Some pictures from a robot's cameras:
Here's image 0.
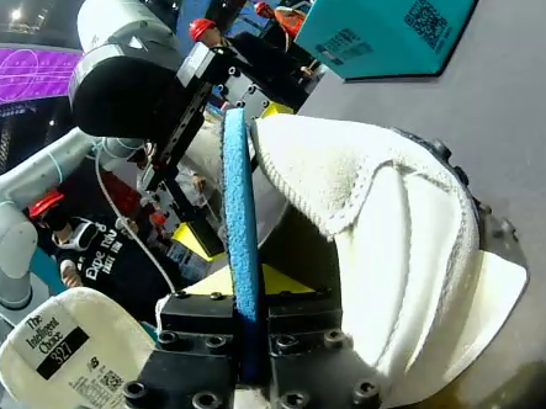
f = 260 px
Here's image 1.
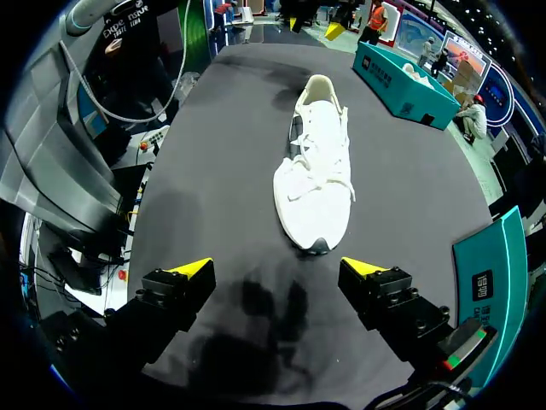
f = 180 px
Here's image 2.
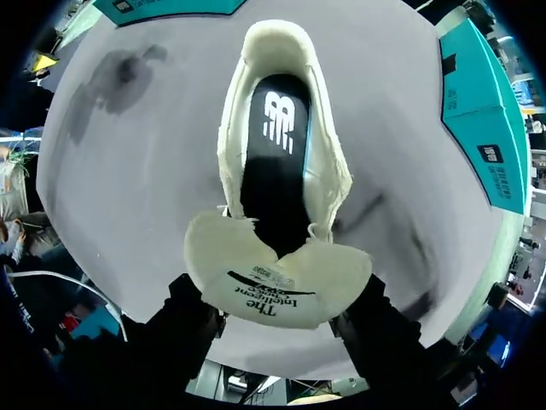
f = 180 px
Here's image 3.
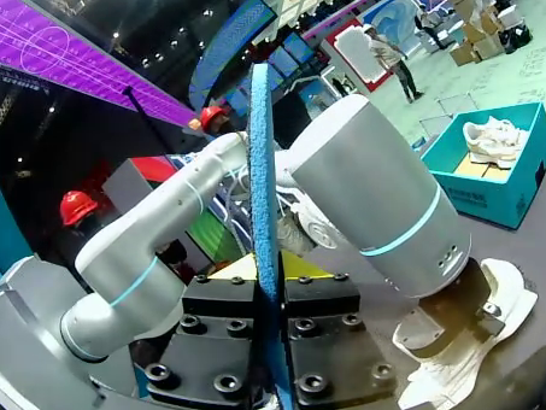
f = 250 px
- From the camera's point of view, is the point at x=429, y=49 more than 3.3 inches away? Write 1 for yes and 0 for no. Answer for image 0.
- 1
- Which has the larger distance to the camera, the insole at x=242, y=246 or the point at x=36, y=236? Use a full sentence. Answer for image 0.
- Of the two, the insole at x=242, y=246 and the point at x=36, y=236, the farther is the point at x=36, y=236.
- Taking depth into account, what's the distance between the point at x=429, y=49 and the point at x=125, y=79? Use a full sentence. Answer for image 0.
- Between the point at x=429, y=49 and the point at x=125, y=79, the distance is 10.3 inches.
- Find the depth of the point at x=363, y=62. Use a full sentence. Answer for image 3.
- The distance from the camera to the point at x=363, y=62 comes out to 263.2 inches.
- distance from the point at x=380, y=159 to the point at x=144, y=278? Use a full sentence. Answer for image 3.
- From the point at x=380, y=159 to the point at x=144, y=278 it is 13.9 inches.
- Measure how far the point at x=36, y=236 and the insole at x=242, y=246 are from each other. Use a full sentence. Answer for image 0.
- The actual distance between the point at x=36, y=236 and the insole at x=242, y=246 is close to 22.1 inches.
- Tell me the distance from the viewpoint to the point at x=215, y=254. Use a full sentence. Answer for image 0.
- The camera sees the point at x=215, y=254 at a depth of 7.2 inches.
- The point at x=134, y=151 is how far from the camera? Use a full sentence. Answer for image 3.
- The point at x=134, y=151 lies at roughly 268.5 inches from the camera.
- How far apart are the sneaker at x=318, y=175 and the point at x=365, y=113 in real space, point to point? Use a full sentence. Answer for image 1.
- Measured point to point, the sneaker at x=318, y=175 and the point at x=365, y=113 are 13.3 inches apart.
